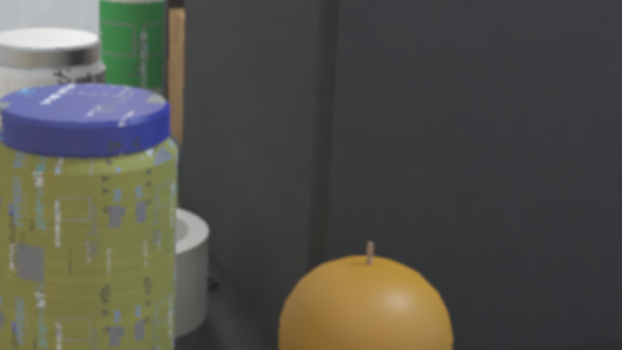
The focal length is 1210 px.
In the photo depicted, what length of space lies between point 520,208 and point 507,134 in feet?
0.13

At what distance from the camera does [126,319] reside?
0.49m

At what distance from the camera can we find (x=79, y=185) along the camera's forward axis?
466mm

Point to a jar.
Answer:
(82, 272)

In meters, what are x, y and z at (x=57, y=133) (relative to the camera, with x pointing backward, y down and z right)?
(-0.463, -0.016, -0.098)

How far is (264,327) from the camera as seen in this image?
2.170ft

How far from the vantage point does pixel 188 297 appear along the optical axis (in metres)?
0.64

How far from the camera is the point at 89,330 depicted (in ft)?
1.59

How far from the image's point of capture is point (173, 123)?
3.191 feet

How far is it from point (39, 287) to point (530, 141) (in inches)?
10.47

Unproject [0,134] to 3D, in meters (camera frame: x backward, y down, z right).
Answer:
(-0.479, -0.016, -0.125)

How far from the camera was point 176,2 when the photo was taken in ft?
3.17

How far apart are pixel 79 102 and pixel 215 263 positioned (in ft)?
0.89

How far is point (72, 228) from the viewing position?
47.1 centimetres
